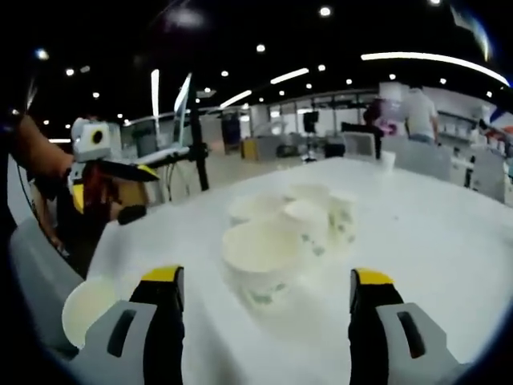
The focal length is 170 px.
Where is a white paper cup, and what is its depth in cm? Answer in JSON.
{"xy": [246, 208], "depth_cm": 21.6}
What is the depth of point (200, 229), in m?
0.320
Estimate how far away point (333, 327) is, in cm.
11.7
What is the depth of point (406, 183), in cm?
47.2
